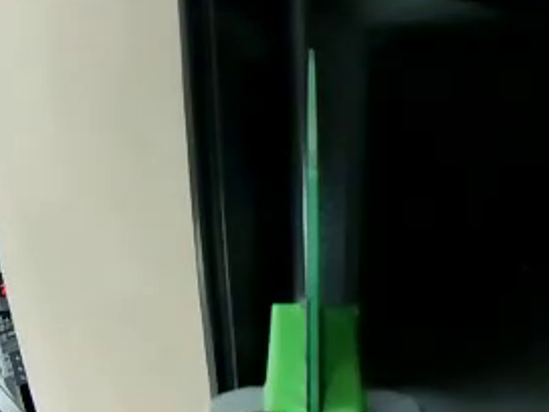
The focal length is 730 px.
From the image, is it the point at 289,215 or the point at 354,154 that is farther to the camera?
the point at 289,215

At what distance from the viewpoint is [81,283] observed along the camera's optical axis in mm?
392

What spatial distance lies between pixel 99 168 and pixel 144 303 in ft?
0.216

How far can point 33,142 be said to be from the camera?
391 millimetres

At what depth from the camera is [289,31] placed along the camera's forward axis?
0.627 feet

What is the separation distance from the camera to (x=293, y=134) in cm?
20.4

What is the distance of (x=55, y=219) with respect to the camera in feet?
1.297

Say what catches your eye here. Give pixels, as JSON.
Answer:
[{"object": "thin green rectangular circuit board", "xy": [311, 176]}]

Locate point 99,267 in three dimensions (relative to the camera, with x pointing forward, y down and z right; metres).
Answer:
(0.361, 0.032, -0.089)

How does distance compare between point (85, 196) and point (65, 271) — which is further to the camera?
point (65, 271)

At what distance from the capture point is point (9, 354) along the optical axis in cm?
154.8

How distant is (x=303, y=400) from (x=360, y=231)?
0.083m

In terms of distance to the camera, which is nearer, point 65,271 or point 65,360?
point 65,271

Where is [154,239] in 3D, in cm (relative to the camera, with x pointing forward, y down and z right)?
(30.2, 1.4, -5.1)

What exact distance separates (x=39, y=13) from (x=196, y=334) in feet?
0.571

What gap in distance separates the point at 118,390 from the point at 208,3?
279 millimetres

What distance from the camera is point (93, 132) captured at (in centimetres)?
31.9

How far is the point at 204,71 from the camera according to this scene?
18.6cm
